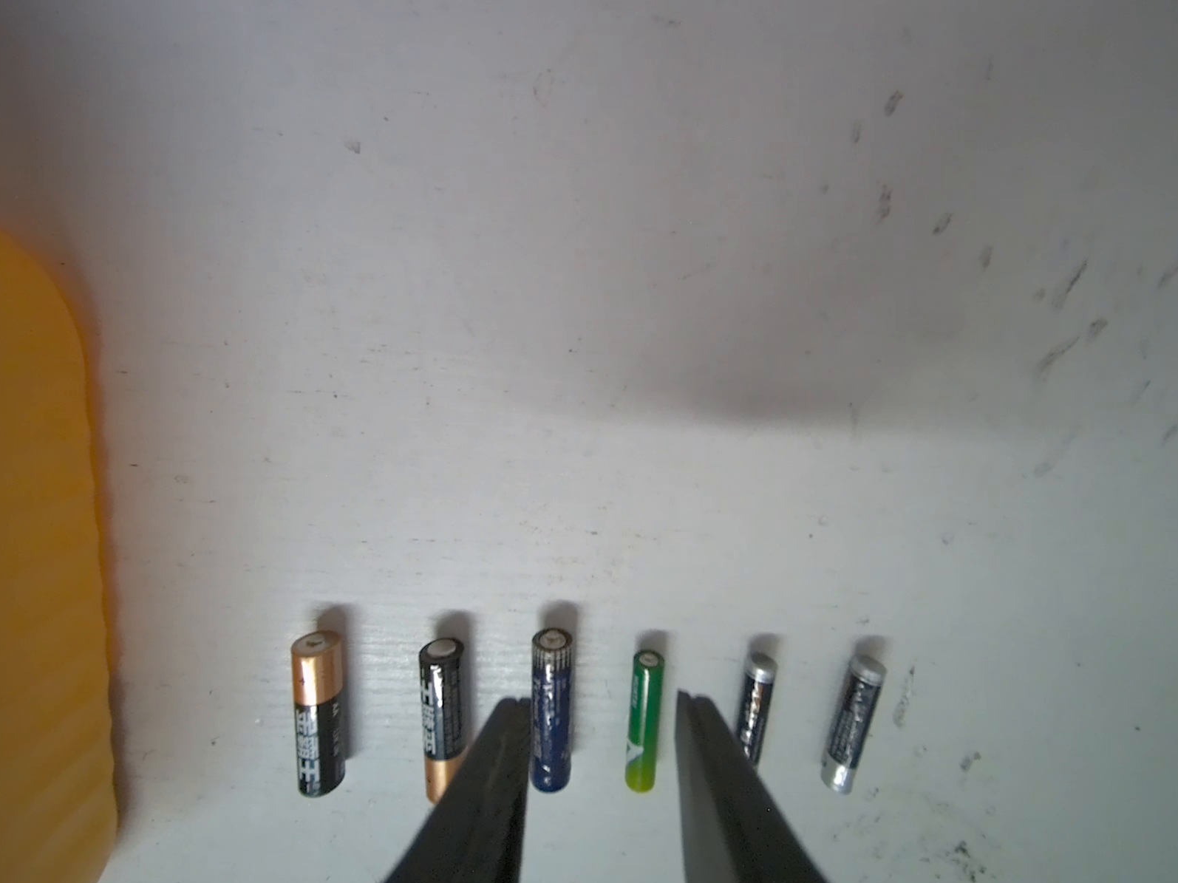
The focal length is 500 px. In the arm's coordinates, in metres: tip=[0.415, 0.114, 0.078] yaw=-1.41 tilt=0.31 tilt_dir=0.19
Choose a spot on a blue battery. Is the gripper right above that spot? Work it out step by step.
Blue battery: at (550, 709)
Going straight down, the gripper lands at: (600, 576)
Error right in the picture ≈ -0.015 m
Error up in the picture ≈ -0.037 m
Picture right, in the arm's axes = (cos(yaw), sin(yaw)) = (cos(-1.41), sin(-1.41)) = (0.160, -0.987)
Picture up, in the arm's axes = (-sin(yaw), cos(yaw)) = (0.987, 0.160)
Move = error right × picture right + error up × picture up = -0.015 × (0.160, -0.987) + (-0.037) × (0.987, 0.160) = (-0.039, 0.009) m
Target = tip + move = (0.415, 0.114) + (-0.039, 0.009) = (0.376, 0.123) m
Distance to move = √((-0.039)² + 0.009²) = 0.040 m
Lined up (within 0.02 m)? 0.040 ≥ 0.02, so no
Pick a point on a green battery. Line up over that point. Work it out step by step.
Green battery: at (649, 663)
Going straight down, the gripper lands at: (600, 576)
Error right in the picture ≈ 0.016 m
Error up in the picture ≈ -0.025 m
Picture right, in the arm's axes = (cos(yaw), sin(yaw)) = (cos(-1.41), sin(-1.41)) = (0.160, -0.987)
Picture up, in the arm's axes = (-sin(yaw), cos(yaw)) = (0.987, 0.160)
Move = error right × picture right + error up × picture up = 0.016 × (0.160, -0.987) + (-0.025) × (0.987, 0.160) = (-0.022, -0.020) m
Target = tip + move = (0.415, 0.114) + (-0.022, -0.020) = (0.393, 0.094) m
Distance to move = √((-0.022)² + (-0.020)²) = 0.030 m
Lined up to begin with (within 0.02 m)? 0.030 ≥ 0.02, so no
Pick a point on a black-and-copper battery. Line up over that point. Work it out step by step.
Black-and-copper battery: at (319, 663)
Going straight down, the gripper lands at: (600, 576)
Error right in the picture ≈ -0.087 m
Error up in the picture ≈ -0.024 m
Picture right, in the arm's axes = (cos(yaw), sin(yaw)) = (cos(-1.41), sin(-1.41)) = (0.160, -0.987)
Picture up, in the arm's axes = (-sin(yaw), cos(yaw)) = (0.987, 0.160)
Move = error right × picture right + error up × picture up = -0.087 × (0.160, -0.987) + (-0.024) × (0.987, 0.160) = (-0.038, 0.082) m
Target = tip + move = (0.415, 0.114) + (-0.038, 0.082) = (0.377, 0.196) m
Distance to move = √((-0.038)² + 0.082²) = 0.090 m
Lined up to begin with (within 0.02 m)? 0.090 ≥ 0.02, so no
